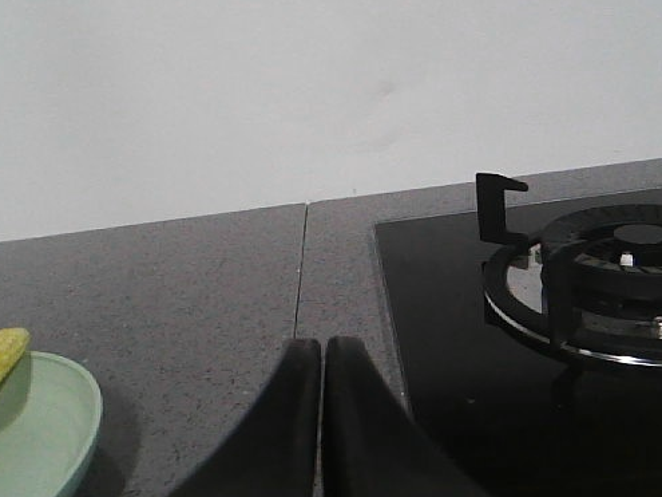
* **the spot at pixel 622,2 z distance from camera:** 58.2 centimeters.
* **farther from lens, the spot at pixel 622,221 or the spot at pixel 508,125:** The spot at pixel 508,125.
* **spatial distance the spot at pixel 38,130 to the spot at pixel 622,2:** 54.2 centimeters.
